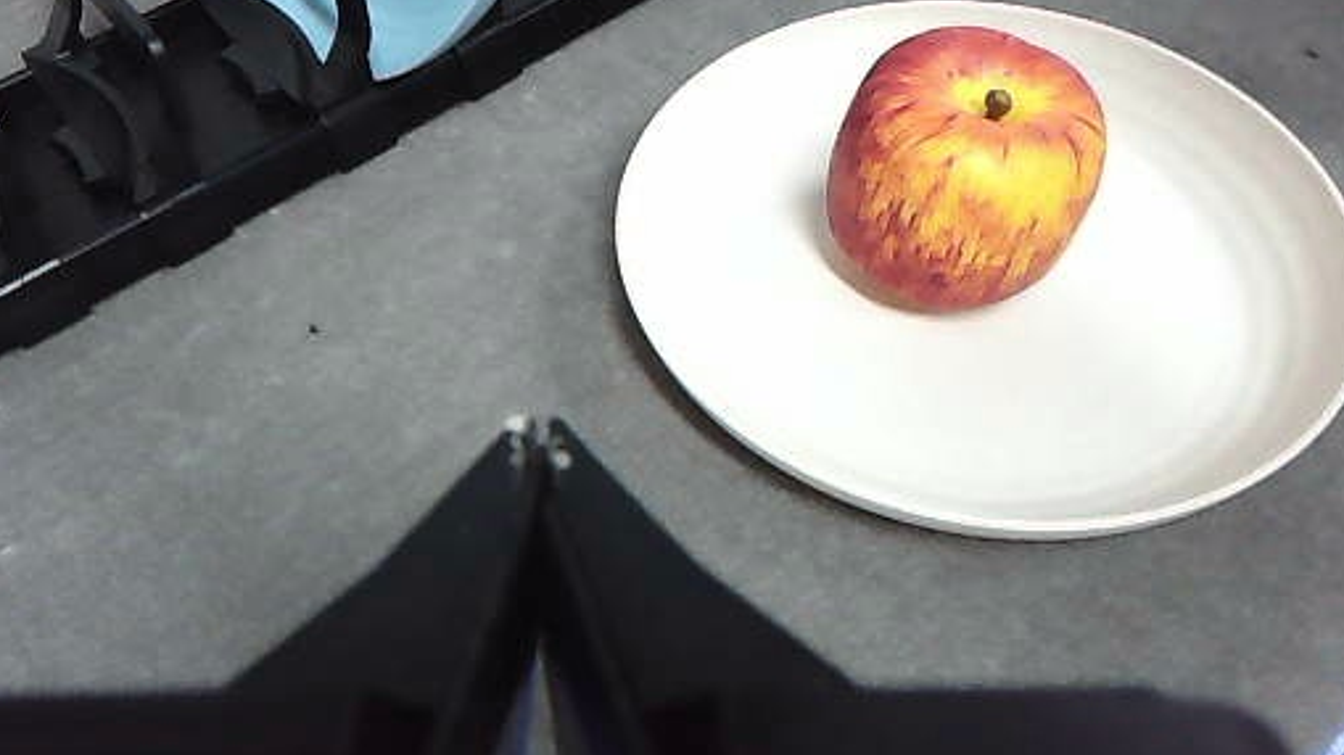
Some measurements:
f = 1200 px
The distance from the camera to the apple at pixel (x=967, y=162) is 309 mm.
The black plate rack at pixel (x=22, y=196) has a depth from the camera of 407 mm.
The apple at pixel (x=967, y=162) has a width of 65 mm.
